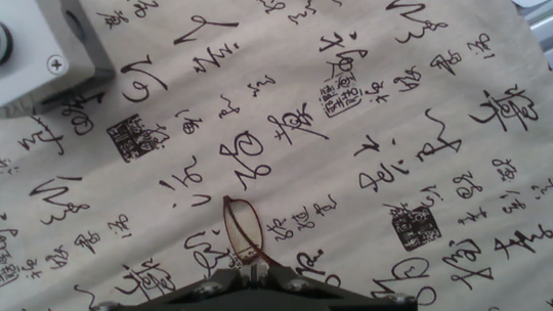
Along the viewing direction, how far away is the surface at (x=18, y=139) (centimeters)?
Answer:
The surface at (x=18, y=139) sits about 35.8 cm away.
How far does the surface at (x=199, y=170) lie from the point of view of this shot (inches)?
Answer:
It's roughly 14.3 in from the lens.
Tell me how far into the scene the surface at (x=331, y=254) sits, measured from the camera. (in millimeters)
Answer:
It's about 371 mm away.
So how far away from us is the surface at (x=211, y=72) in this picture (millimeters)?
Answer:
Looks like 351 mm.
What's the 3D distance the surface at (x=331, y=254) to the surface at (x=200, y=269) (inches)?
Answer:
Roughly 4.2 in in a straight line.
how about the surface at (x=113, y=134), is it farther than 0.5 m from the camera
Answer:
no
